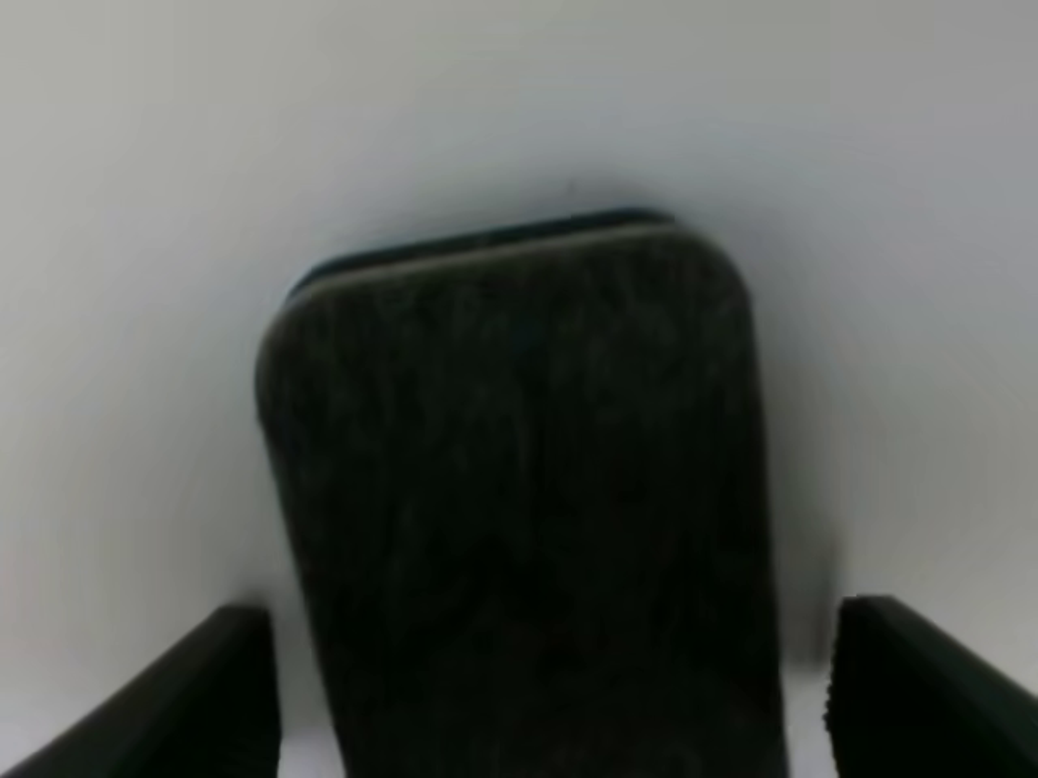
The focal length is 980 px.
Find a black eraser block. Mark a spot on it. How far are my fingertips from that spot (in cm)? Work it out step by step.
Where the fingertips would meet: pixel (555, 634), depth ≈ 12.4 cm
Black eraser block: pixel (519, 519), depth ≈ 10.5 cm
Forward = object depth - fingertip depth = 10.5 - 12.4 = -1.9 cm
Right of the fingertips ≈ -0.4 cm
Down from the fingertips ≈ -1.7 cm
Straight-line distance = √(forward² + right² + down²) = √((-1.9)² + (-0.4)² + (-1.7)²) = 2.6 cm
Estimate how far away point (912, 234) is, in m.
0.116
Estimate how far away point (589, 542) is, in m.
0.106
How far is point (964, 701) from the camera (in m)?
0.093
